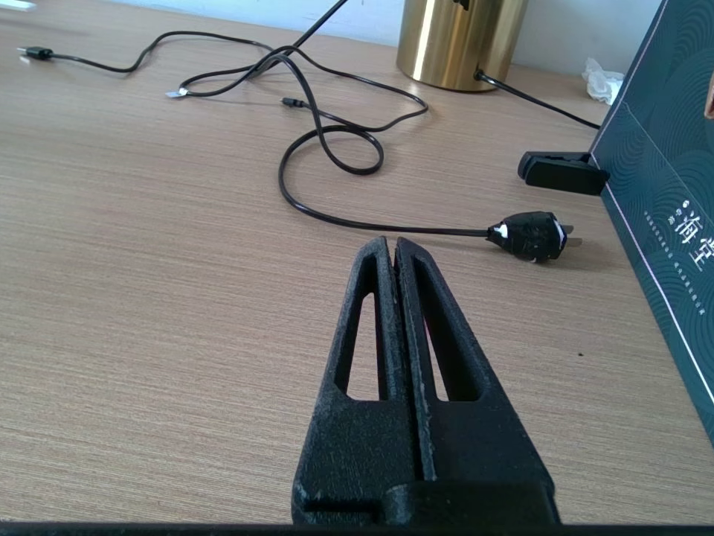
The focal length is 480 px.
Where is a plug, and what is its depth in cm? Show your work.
Position in the image: (529, 233)
Edges: (486, 236), (568, 236)
Size in the image = 568 − 486 = 82 px
Real size ≈ 5.2 cm
Depth = focal length × real size ÷ size in the image = 480 × 5.2 ÷ 82 = 30.4 cm
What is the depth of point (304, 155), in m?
0.380
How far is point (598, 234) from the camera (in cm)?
34.8
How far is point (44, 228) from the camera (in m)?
0.281
